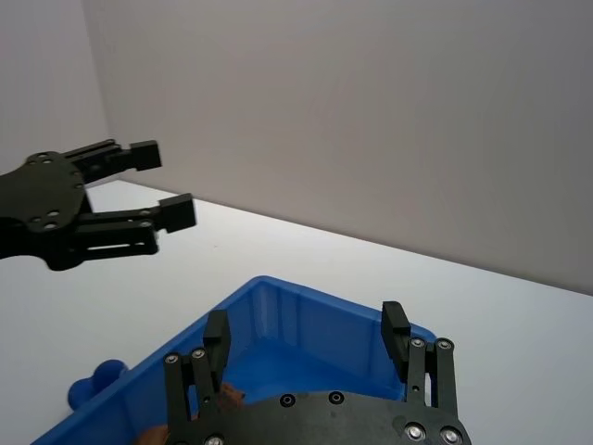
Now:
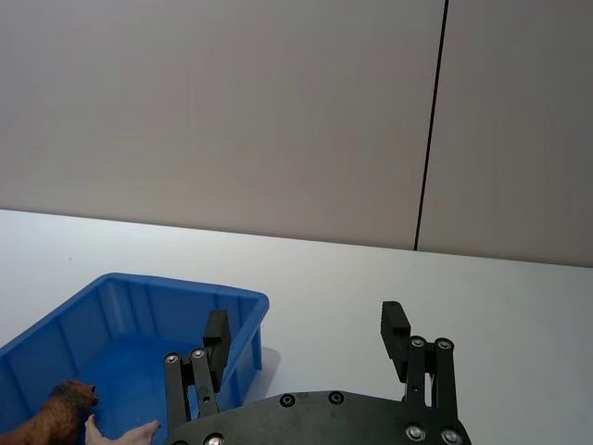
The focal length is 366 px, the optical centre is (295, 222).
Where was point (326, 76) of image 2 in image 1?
[516, 78]
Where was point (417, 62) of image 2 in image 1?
out of view
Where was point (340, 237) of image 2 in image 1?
[498, 266]
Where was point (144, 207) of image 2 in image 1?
[284, 204]
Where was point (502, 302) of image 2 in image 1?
out of view
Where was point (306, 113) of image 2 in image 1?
[481, 120]
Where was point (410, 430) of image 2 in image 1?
on the gripper
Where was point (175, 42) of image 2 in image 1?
[341, 39]
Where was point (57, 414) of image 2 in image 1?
hidden
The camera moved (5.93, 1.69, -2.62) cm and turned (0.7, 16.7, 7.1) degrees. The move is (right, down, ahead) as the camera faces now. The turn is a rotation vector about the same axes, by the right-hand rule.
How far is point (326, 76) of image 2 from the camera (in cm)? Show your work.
Match in image 1: (516, 78)
Lens distortion: small
Corrected for the turn = (516, 78) rotated by (-0.7, -16.7, -7.1) degrees = (373, 82)
Parallax in x = 373 - 326 = 47 px
Pixels from centre = 373 - 295 = 78 px
Depth = (focal length × move right - pixels from centre × move ahead) / parallax = (366 × 5.93 - 78 × (-2.62)) / 47 = (2170.38 - (-204.36)) / 47 = 2374.74 / 47 = 50.5 cm
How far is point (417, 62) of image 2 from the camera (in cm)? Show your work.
Match in image 1: out of view, so can't triangulate
Depth ≈ 46.1 cm
